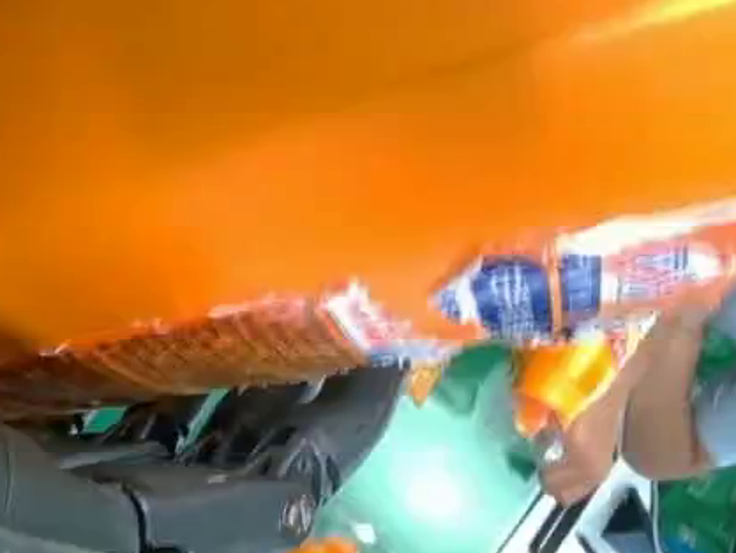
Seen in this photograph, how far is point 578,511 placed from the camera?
3.115 ft

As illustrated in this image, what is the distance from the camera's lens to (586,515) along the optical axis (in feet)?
3.279

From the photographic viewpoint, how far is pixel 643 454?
0.949 m

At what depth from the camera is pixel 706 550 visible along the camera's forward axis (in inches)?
97.50

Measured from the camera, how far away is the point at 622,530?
43.56 inches

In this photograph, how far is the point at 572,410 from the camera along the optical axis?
58.1 cm

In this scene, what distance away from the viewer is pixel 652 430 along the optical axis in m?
0.918

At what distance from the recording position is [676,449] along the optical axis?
36.90 inches
